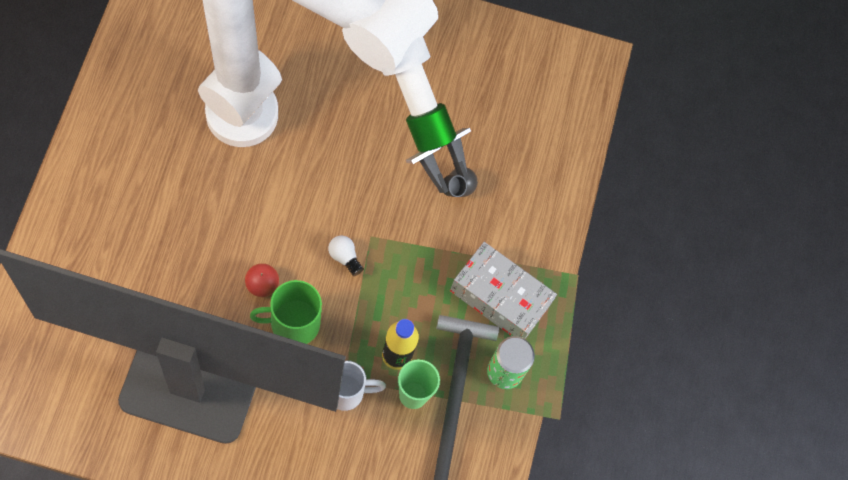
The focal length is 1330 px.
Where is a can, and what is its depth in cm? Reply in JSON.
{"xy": [510, 362], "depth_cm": 228.0}
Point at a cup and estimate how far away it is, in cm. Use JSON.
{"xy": [417, 383], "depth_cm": 237.2}
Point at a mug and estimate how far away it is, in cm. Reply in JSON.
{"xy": [355, 386], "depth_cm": 236.0}
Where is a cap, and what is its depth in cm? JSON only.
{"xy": [455, 185], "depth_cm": 216.8}
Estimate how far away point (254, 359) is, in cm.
204.1
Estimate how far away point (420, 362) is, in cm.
228.0
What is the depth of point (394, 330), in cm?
225.5
